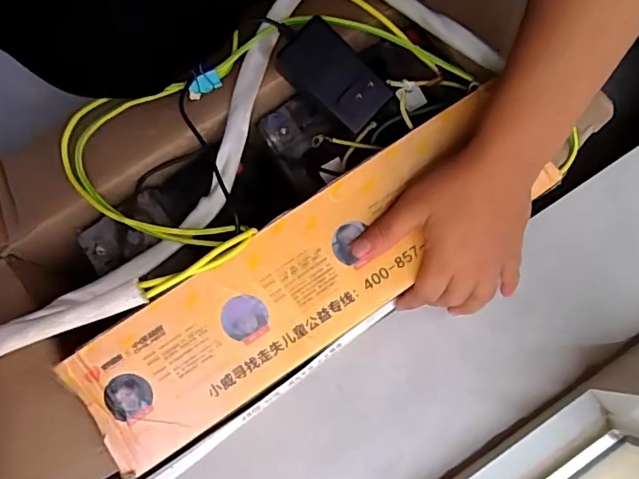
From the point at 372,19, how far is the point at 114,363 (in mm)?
325

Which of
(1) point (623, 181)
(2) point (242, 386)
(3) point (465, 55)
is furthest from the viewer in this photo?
(1) point (623, 181)

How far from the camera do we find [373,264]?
0.371 meters

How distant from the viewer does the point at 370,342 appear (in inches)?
17.25

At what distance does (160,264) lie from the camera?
398mm

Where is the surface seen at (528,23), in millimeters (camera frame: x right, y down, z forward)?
(132, -135, 314)

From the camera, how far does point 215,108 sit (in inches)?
16.18

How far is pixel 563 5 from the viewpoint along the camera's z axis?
11.55 inches

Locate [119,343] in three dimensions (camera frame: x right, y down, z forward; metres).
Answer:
(-0.136, 0.071, 0.353)

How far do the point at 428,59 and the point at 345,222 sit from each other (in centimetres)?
15.3

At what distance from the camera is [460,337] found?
0.438 metres

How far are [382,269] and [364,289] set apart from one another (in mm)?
19

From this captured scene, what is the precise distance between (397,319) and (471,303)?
7.1 centimetres

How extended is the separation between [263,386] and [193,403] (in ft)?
0.163

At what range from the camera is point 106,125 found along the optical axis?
405mm

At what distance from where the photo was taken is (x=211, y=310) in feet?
1.183

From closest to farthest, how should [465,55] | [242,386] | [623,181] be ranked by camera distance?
[242,386], [465,55], [623,181]

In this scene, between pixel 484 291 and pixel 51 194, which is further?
pixel 51 194

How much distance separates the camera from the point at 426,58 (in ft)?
1.332

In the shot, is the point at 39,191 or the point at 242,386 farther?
the point at 39,191

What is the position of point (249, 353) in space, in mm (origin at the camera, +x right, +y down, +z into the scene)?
(-49, 81, 361)

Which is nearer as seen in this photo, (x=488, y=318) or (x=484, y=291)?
(x=484, y=291)

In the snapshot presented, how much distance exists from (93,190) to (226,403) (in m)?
0.191
